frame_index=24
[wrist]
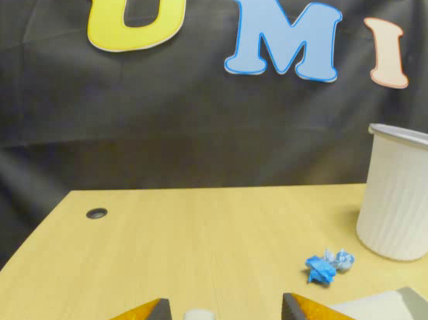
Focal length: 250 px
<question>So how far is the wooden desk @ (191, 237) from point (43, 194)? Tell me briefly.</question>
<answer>Best guess: 58.2 cm.</answer>
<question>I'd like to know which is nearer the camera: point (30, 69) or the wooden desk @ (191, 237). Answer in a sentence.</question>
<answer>The closer one is the wooden desk @ (191, 237).</answer>
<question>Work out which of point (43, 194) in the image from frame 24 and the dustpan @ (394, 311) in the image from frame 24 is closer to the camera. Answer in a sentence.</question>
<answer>It looks like the dustpan @ (394, 311) in the image from frame 24 is nearer.</answer>
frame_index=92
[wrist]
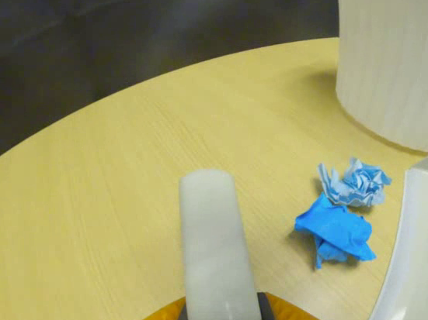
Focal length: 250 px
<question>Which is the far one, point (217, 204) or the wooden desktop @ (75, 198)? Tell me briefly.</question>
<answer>Farther: the wooden desktop @ (75, 198)</answer>
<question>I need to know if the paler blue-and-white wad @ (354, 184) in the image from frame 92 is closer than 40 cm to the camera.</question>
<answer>yes</answer>
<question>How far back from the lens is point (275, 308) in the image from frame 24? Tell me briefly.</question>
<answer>Estimated at 28.3 cm.</answer>
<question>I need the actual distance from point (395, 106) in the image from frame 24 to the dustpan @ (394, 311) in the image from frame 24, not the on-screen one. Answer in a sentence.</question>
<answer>I get 69.1 cm.</answer>
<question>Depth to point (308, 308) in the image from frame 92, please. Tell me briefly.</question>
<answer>About 12.5 cm.</answer>
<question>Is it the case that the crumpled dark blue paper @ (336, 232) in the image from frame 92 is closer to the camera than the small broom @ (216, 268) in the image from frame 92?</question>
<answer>no</answer>
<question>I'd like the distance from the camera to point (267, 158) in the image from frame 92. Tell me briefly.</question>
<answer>22.6 cm.</answer>
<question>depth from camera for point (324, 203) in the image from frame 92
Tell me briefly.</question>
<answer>Looks like 16.2 cm.</answer>
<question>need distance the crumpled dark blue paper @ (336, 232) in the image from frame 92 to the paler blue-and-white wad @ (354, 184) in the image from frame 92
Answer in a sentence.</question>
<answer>It's about 5.5 cm.</answer>
